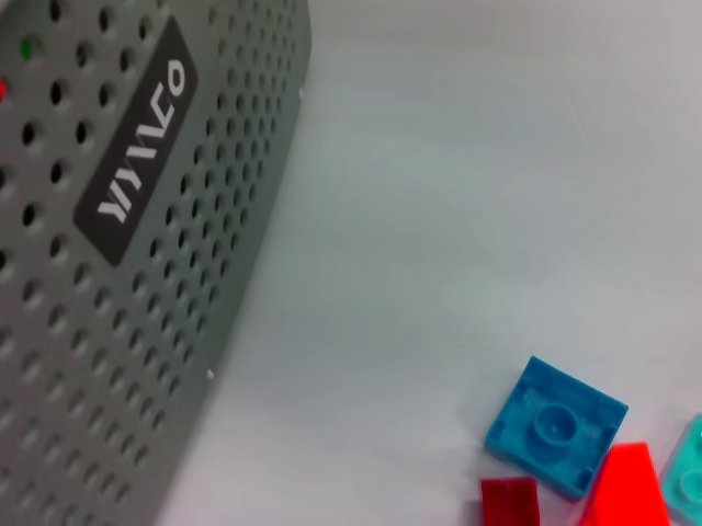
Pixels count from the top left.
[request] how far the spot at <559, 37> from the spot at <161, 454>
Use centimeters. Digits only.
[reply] 24.0
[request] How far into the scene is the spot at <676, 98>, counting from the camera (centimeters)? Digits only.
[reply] 27.6
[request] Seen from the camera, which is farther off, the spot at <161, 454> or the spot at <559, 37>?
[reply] spot at <559, 37>
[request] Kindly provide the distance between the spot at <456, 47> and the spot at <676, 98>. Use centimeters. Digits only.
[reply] 9.4
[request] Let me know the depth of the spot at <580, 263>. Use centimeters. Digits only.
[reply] 23.9
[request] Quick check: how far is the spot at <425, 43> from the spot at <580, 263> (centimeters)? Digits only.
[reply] 12.9
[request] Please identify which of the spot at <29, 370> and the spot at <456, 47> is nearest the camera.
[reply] spot at <29, 370>
